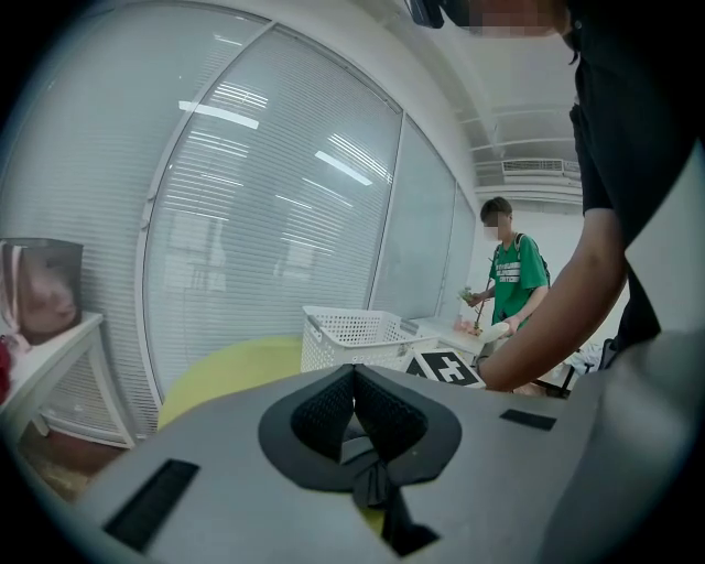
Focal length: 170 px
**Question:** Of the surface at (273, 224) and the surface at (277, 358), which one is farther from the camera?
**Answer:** the surface at (273, 224)

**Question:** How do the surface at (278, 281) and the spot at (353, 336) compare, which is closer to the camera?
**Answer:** the spot at (353, 336)

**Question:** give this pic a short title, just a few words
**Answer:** two people in a bright office

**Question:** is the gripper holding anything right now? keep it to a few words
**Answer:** no, nothing

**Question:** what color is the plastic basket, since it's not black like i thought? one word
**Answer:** white

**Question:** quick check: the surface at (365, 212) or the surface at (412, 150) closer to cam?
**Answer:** the surface at (365, 212)

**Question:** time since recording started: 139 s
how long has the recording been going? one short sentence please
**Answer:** it's been going for 139 seconds.

